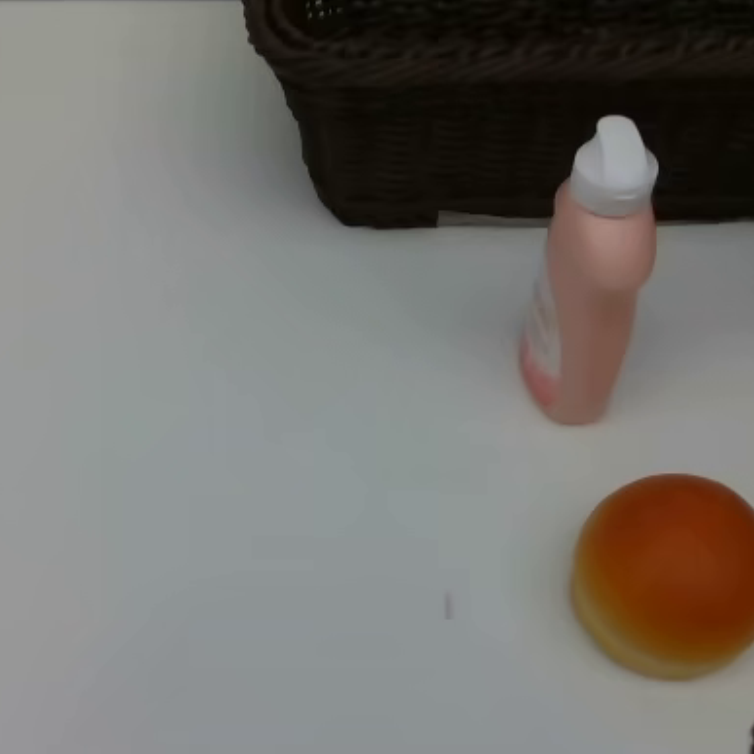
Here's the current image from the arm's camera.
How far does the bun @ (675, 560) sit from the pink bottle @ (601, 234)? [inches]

4.5

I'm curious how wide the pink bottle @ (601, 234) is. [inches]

1.4

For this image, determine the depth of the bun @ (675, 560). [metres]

0.386

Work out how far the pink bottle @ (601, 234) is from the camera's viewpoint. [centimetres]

40.8

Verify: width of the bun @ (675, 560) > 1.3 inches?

yes

